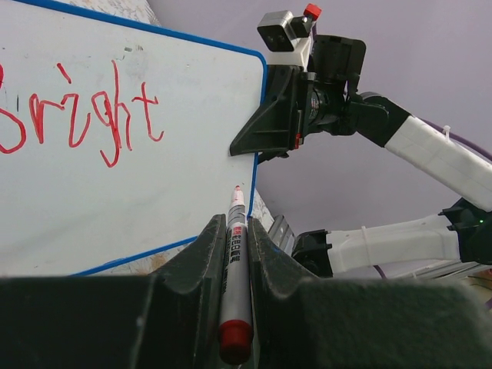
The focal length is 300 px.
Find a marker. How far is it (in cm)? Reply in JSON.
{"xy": [234, 322], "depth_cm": 8.2}
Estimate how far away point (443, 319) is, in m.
0.031
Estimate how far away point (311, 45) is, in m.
0.399
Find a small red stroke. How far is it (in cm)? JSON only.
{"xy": [60, 67], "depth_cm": 21.5}
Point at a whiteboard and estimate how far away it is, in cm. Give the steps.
Location: (124, 111)
Opposite edges: (132, 21), (132, 259)
Size in pixels = 259 - 21 = 238 px
Physical size ≈ 20.6 cm
Distance = focal length · physical size / size in pixels = 300 · 20.6 / 238 = 26.0 cm
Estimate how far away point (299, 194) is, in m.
0.819
